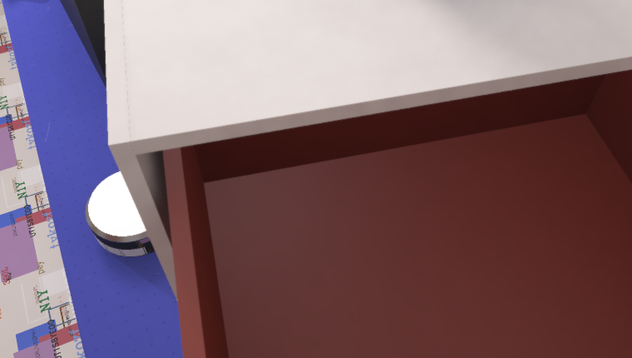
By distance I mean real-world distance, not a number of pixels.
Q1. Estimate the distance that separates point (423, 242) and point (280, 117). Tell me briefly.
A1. About 17.9 centimetres apart.

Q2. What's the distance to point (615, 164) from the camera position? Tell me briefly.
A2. Close to 42.1 centimetres.

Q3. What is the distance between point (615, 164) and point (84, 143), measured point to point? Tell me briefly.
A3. Around 51.9 centimetres.

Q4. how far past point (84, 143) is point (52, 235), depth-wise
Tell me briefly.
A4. Looks like 75.3 centimetres.

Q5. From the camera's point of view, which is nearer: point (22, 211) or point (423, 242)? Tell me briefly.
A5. Point (423, 242) is closer to the camera.

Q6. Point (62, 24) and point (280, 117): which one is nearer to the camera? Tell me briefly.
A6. Point (280, 117) is nearer.

